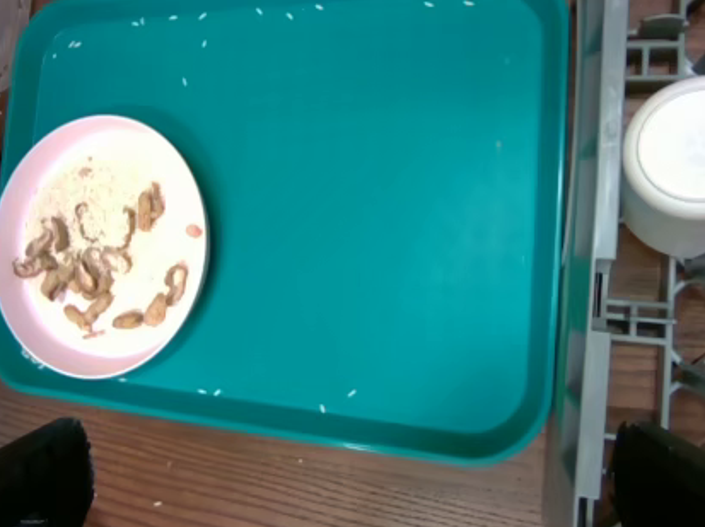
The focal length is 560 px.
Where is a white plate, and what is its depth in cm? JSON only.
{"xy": [104, 357], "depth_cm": 39.1}
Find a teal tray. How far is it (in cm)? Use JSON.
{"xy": [359, 113], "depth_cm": 36.0}
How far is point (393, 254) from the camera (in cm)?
34.6
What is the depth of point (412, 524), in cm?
33.1
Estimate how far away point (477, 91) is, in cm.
33.9
